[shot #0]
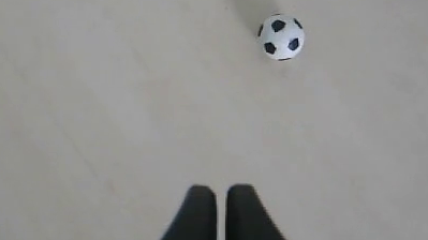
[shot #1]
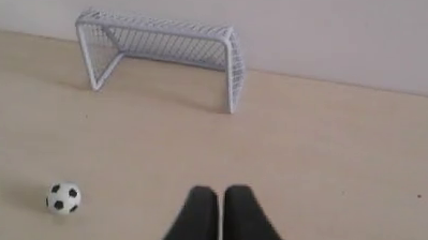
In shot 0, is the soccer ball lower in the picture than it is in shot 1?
no
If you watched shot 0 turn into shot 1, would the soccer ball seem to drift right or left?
left
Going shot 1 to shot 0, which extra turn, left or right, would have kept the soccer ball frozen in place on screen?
right
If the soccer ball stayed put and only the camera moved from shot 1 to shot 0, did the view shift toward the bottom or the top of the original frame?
the bottom
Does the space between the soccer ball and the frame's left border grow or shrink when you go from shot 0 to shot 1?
shrink
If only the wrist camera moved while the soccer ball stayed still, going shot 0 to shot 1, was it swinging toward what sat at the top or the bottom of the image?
the top
